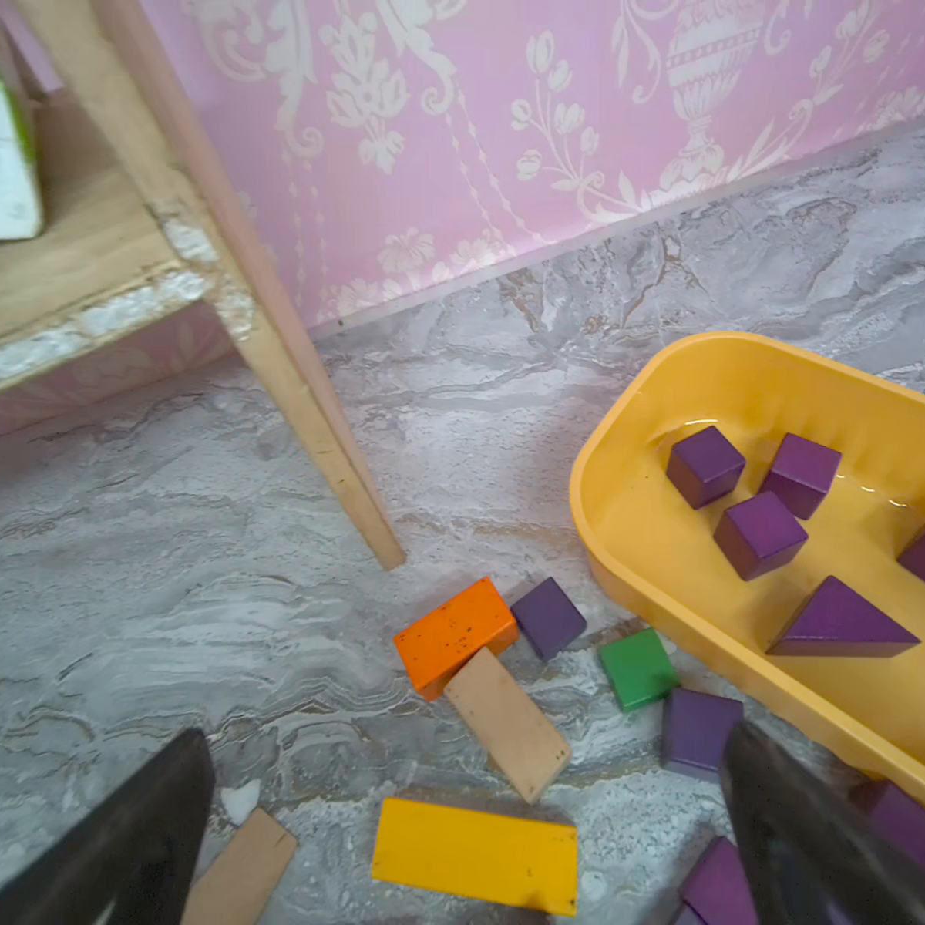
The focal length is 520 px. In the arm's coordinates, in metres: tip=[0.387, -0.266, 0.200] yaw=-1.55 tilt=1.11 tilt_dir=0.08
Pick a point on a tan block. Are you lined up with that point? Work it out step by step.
Tan block: pixel (506, 726)
Where the gripper would land, going straight down: (517, 818)
Error right in the image: about -0.002 m
Error up in the image: about 0.033 m
Image right, in the arm's axes = (cos(yaw), sin(yaw)) = (cos(-1.55), sin(-1.55)) = (0.021, -1.000)
Image up, in the arm's axes = (-sin(yaw), cos(yaw)) = (1.000, 0.021)
Move = error right * image right + error up * image up = -0.002 * (0.021, -1.000) + 0.033 * (1.000, 0.021) = (0.033, 0.003) m
New position = tip + move = (0.387, -0.266) + (0.033, 0.003) = (0.420, -0.263) m
Distance to move = sqrt(0.033^2 + 0.003^2) = 0.033 m
Lined up (within 0.02 m)? 0.033 >= 0.02, so no
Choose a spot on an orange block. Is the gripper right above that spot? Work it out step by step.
Orange block: pixel (456, 637)
Where the gripper would land, going straight down: (517, 818)
Error right in the image: about -0.025 m
Error up in the image: about 0.073 m
Image right, in the arm's axes = (cos(yaw), sin(yaw)) = (cos(-1.55), sin(-1.55)) = (0.021, -1.000)
Image up, in the arm's axes = (-sin(yaw), cos(yaw)) = (1.000, 0.021)
Move = error right * image right + error up * image up = -0.025 * (0.021, -1.000) + 0.073 * (1.000, 0.021) = (0.072, 0.027) m
New position = tip + move = (0.387, -0.266) + (0.072, 0.027) = (0.459, -0.239) m
Distance to move = sqrt(0.072^2 + 0.027^2) = 0.077 m
Lined up (within 0.02 m)? 0.077 >= 0.02, so no
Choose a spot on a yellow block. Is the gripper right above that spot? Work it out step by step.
Yellow block: pixel (475, 853)
Where the gripper would land, going straight down: (517, 818)
Error right in the image: about -0.018 m
Error up in the image: about -0.012 m
Image right, in the arm's axes = (cos(yaw), sin(yaw)) = (cos(-1.55), sin(-1.55)) = (0.021, -1.000)
Image up, in the arm's axes = (-sin(yaw), cos(yaw)) = (1.000, 0.021)
Move = error right * image right + error up * image up = -0.018 * (0.021, -1.000) + (-0.012) * (1.000, 0.021) = (-0.012, 0.018) m
New position = tip + move = (0.387, -0.266) + (-0.012, 0.018) = (0.375, -0.248) m
Distance to move = sqrt((-0.012)^2 + 0.018^2) = 0.022 m
Lined up (within 0.02 m)? 0.022 >= 0.02, so no
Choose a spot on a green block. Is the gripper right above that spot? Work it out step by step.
Green block: pixel (637, 668)
Where the gripper would land, going straight down: (517, 818)
Error right in the image: about 0.063 m
Error up in the image: about 0.058 m
Image right, in the arm's axes = (cos(yaw), sin(yaw)) = (cos(-1.55), sin(-1.55)) = (0.021, -1.000)
Image up, in the arm's axes = (-sin(yaw), cos(yaw)) = (1.000, 0.021)
Move = error right * image right + error up * image up = 0.063 * (0.021, -1.000) + 0.058 * (1.000, 0.021) = (0.059, -0.062) m
New position = tip + move = (0.387, -0.266) + (0.059, -0.062) = (0.446, -0.328) m
Distance to move = sqrt(0.059^2 + (-0.062)^2) = 0.086 m
Lined up (within 0.02 m)? 0.086 >= 0.02, so no
